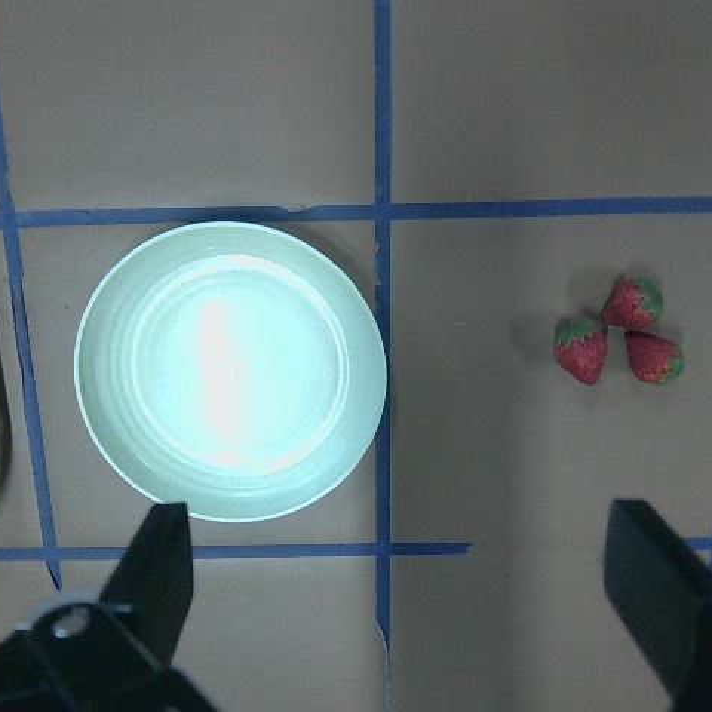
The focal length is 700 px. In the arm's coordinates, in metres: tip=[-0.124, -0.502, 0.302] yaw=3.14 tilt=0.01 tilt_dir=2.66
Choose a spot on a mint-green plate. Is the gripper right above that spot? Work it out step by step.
Mint-green plate: at (232, 355)
Spot straight below the gripper: (370, 320)
Gap right in the image ≈ -0.091 m
Gap up in the image ≈ -0.025 m
Image right, in the arm's axes = (cos(yaw), sin(yaw)) = (cos(3.14), sin(3.14)) = (-1.000, 0.002)
Image up, in the arm's axes = (-sin(yaw), cos(yaw)) = (-0.002, -1.000)
Move = gap right * image right + gap up * image up = -0.091 * (-1.000, 0.002) + (-0.025) * (-0.002, -1.000) = (0.091, 0.025) m
Target = tip + move = (-0.124, -0.502) + (0.091, 0.025) = (-0.033, -0.477) m
Distance to move = sqrt(0.091^2 + 0.025^2) = 0.094 m
Lined up (within 0.02 m)? 0.094 >= 0.02, so no
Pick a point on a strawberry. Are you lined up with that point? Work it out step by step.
Strawberry: at (580, 344)
Spot straight below the gripper: (370, 320)
Gap right in the image ≈ 0.131 m
Gap up in the image ≈ -0.018 m
Image right, in the arm's axes = (cos(yaw), sin(yaw)) = (cos(3.14), sin(3.14)) = (-1.000, 0.002)
Image up, in the arm's axes = (-sin(yaw), cos(yaw)) = (-0.002, -1.000)
Move = gap right * image right + gap up * image up = 0.131 * (-1.000, 0.002) + (-0.018) * (-0.002, -1.000) = (-0.131, 0.018) m
Target = tip + move = (-0.124, -0.502) + (-0.131, 0.018) = (-0.255, -0.484) m
Distance to move = sqrt((-0.131)^2 + 0.018^2) = 0.132 m
Lined up (within 0.02 m)? 0.132 >= 0.02, so no
